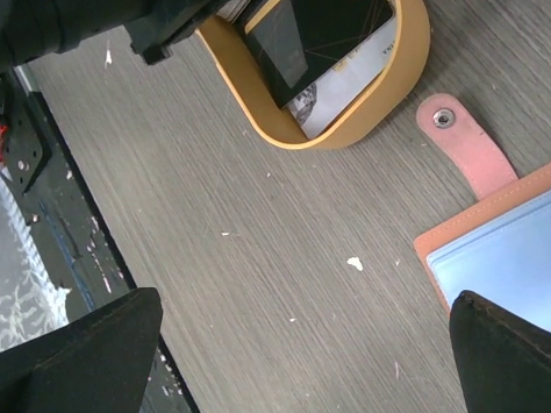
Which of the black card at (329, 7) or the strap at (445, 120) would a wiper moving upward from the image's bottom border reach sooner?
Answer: the strap
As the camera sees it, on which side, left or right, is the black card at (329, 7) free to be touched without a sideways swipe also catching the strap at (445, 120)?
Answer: left
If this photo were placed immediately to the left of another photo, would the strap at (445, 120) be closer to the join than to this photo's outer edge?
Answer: yes
